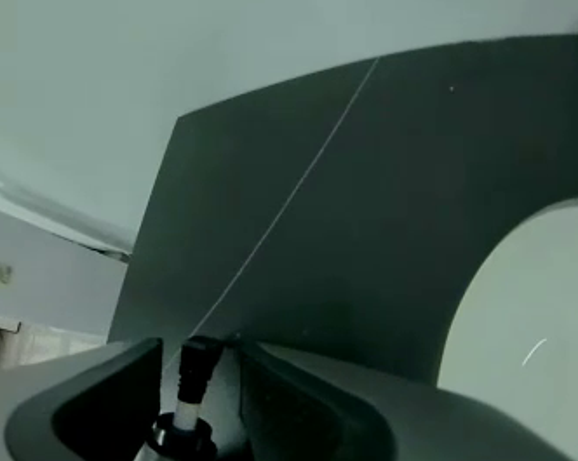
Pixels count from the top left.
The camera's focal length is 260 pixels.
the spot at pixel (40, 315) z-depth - 55 cm
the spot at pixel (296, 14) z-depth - 14 cm
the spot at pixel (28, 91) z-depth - 17 cm
